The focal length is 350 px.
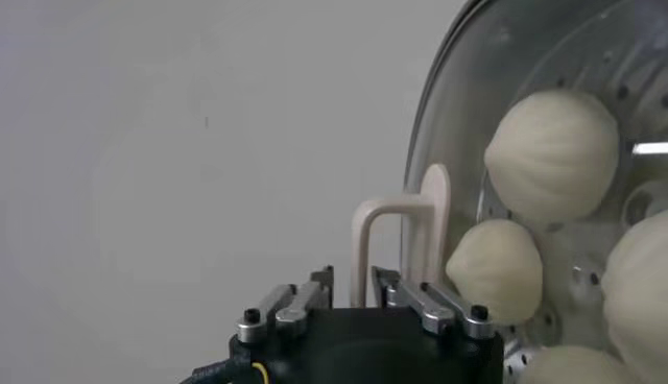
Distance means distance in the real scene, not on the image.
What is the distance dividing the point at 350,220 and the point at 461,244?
0.744ft

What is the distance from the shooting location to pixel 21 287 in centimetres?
48.7

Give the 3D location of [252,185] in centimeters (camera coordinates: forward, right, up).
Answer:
(48.0, -11.4, 1.7)

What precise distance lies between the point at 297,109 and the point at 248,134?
0.08 metres

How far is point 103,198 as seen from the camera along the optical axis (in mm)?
480

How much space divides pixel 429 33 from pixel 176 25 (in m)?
0.34

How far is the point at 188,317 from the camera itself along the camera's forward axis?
1.612 feet

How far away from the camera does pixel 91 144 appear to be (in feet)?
1.55

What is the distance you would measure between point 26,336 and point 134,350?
154 millimetres

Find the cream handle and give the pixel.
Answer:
(361, 245)

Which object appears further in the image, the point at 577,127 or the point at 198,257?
the point at 198,257

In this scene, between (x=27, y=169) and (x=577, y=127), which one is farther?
(x=27, y=169)

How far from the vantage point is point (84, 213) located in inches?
18.94

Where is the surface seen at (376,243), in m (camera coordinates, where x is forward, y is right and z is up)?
(0.499, 0.061, -0.066)

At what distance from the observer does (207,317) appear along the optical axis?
1.613ft

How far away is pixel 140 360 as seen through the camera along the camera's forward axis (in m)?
0.50

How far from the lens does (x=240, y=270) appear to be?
489 mm
